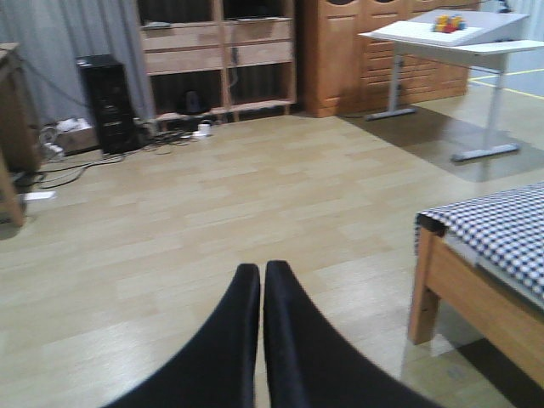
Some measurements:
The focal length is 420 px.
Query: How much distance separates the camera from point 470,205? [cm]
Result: 109.3 centimeters
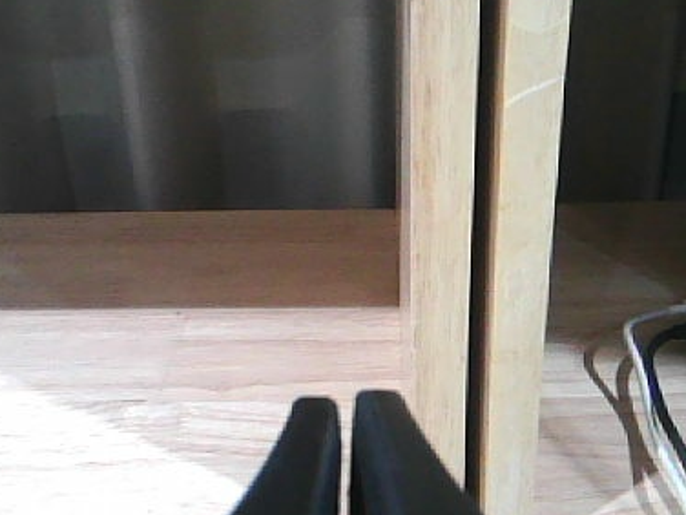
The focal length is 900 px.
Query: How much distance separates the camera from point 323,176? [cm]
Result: 66.4 centimeters
